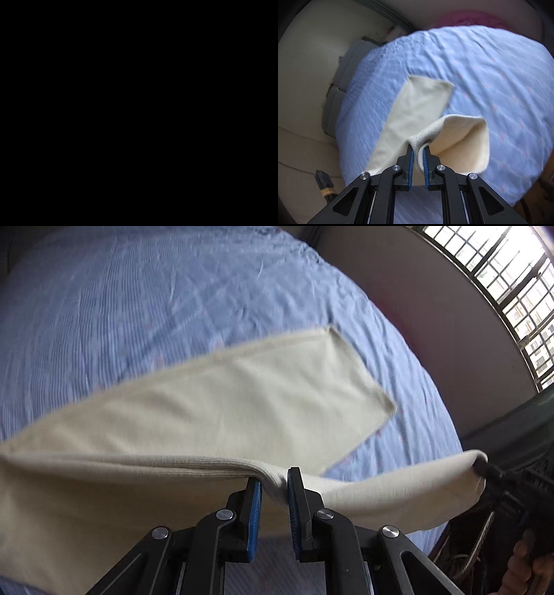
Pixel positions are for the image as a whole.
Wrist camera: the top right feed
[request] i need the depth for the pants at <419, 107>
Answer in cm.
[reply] 37.3 cm
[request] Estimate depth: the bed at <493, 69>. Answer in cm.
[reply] 25.0 cm
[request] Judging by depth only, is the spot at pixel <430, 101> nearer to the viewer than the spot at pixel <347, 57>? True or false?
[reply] true
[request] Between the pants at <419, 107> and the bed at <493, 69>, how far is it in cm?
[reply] 29.3 cm
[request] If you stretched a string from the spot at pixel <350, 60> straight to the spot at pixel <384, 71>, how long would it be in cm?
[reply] 115.7 cm
